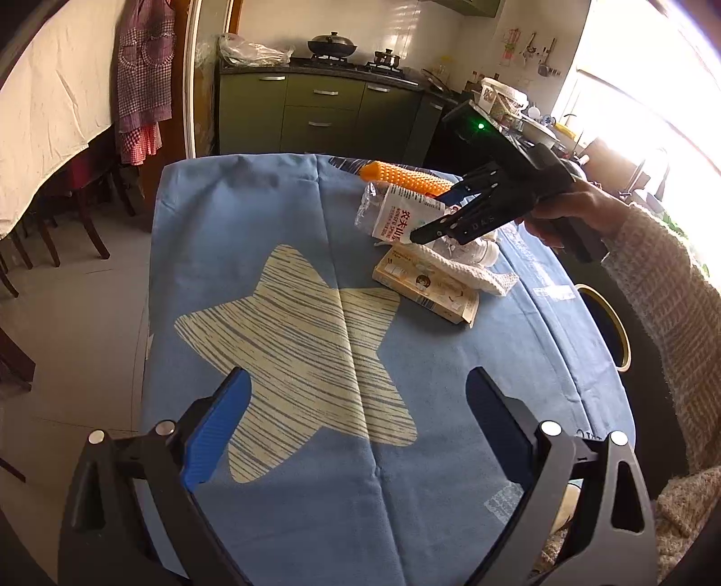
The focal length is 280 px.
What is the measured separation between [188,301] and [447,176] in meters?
0.468

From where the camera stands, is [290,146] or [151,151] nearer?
[151,151]

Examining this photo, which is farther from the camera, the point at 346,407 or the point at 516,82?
the point at 516,82

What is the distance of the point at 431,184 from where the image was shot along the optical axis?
359 mm

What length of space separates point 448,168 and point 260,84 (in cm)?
118.7

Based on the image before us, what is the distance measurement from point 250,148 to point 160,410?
1761 mm

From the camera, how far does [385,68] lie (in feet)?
4.710

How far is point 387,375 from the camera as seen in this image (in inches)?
8.74

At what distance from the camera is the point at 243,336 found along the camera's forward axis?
0.217 meters

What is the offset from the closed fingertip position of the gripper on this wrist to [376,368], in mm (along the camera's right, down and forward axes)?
(16, 25, 94)

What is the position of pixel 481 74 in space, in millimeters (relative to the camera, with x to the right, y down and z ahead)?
(884, -1592, 1364)

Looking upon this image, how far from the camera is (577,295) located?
37.1cm

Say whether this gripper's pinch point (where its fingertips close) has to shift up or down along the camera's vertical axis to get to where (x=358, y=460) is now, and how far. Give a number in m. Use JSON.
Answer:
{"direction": "down", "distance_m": 0.082}

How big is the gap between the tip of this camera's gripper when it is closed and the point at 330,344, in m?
0.101

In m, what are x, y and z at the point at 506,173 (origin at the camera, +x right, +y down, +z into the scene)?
(0.124, -0.102, 0.192)

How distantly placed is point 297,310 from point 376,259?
0.112 m

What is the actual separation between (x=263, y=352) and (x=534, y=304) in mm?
336

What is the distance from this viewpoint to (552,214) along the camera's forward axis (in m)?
0.191

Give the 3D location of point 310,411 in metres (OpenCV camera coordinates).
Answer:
(-0.035, 0.086, 0.192)

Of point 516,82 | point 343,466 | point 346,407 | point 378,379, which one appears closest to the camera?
point 343,466

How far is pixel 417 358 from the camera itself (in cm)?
23.8

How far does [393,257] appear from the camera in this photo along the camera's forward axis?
0.966 feet

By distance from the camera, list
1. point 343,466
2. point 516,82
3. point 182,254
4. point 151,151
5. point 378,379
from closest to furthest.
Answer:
point 343,466, point 378,379, point 182,254, point 151,151, point 516,82

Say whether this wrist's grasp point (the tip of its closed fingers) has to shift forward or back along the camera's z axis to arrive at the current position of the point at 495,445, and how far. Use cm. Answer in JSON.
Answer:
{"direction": "back", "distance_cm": 5.1}

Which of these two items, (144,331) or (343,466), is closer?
(343,466)

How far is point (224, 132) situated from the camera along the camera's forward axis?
134.3 cm

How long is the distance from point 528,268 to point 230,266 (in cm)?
41.3
